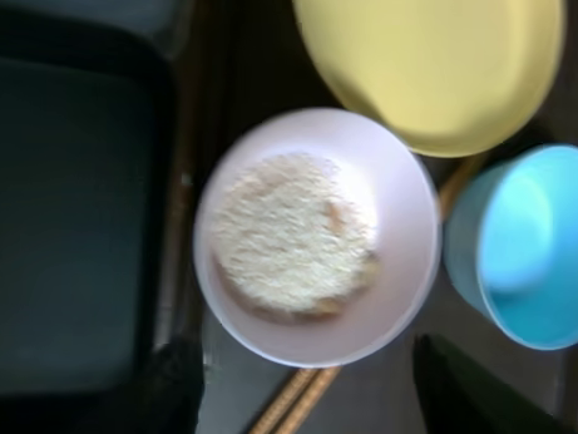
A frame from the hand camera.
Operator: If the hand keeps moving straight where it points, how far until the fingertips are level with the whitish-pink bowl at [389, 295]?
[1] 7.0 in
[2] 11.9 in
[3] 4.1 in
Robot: [3]
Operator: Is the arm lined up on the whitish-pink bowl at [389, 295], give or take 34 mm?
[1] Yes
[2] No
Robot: [2]
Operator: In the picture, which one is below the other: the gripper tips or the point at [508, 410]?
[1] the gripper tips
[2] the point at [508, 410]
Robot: [2]
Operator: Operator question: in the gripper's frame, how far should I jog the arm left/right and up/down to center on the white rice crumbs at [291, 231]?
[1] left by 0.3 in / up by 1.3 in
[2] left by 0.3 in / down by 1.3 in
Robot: [2]
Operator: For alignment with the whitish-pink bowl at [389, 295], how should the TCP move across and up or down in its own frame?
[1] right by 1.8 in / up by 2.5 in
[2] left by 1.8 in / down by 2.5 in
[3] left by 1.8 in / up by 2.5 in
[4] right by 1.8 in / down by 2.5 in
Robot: [4]
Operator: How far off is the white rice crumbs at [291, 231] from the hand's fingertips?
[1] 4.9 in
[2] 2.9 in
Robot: [1]
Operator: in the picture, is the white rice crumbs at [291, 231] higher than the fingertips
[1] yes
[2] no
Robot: [1]
